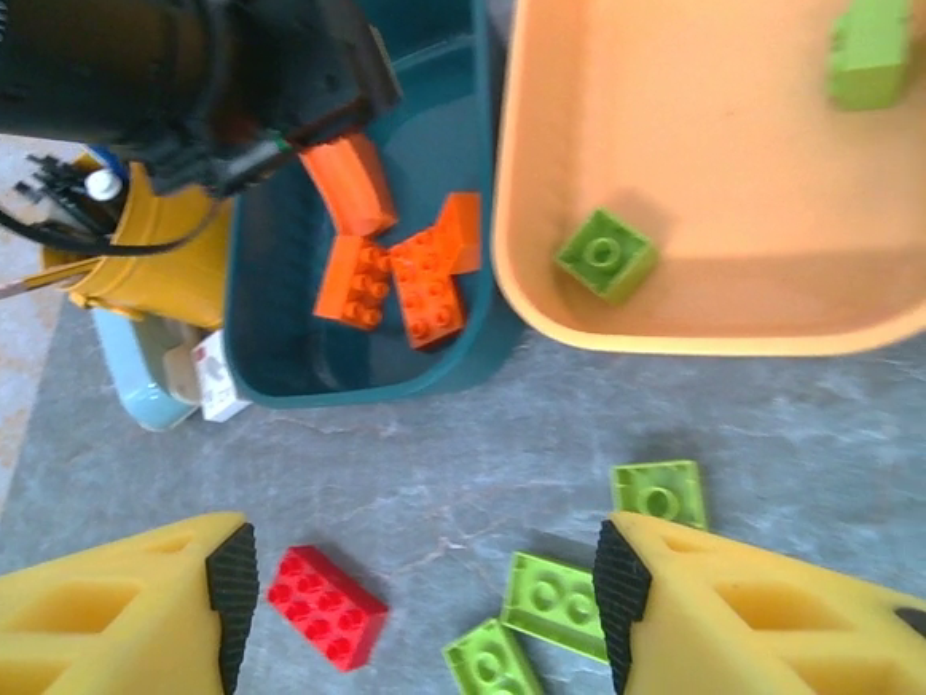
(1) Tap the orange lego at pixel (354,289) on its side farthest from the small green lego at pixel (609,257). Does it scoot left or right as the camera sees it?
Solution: right
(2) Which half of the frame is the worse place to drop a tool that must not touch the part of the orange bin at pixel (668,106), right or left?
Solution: right
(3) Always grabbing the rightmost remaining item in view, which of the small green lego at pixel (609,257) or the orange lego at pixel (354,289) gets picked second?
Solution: the orange lego
